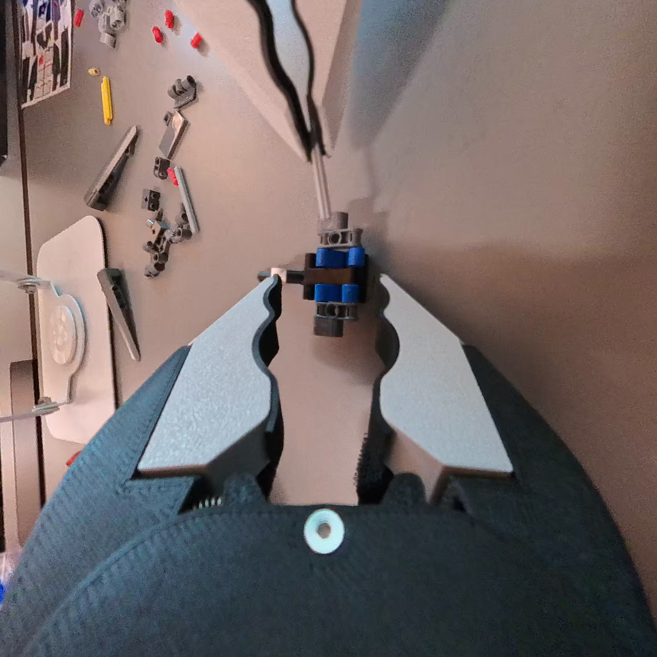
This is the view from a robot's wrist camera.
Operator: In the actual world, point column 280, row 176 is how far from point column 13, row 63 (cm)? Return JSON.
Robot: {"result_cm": 54.7}
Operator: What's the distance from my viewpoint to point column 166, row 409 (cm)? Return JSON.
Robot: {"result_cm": 7.4}
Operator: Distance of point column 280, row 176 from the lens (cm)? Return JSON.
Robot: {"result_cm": 18.4}
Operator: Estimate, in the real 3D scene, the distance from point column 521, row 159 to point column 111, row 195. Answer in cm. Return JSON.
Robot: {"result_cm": 33.2}
